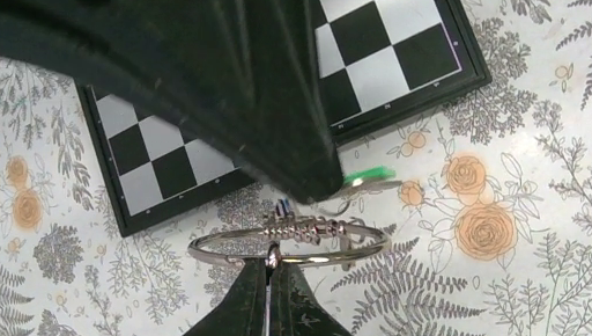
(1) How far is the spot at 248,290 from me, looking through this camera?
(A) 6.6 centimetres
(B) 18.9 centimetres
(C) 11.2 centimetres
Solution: C
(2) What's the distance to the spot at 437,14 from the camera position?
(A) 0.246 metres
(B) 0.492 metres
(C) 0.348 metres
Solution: C
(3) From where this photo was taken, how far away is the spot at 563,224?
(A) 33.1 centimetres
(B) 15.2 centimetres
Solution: A
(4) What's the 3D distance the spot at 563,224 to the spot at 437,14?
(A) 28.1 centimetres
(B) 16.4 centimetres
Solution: B
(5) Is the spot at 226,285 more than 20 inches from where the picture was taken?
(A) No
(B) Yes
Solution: A
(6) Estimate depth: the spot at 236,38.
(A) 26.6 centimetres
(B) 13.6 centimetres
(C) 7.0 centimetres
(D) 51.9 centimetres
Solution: B
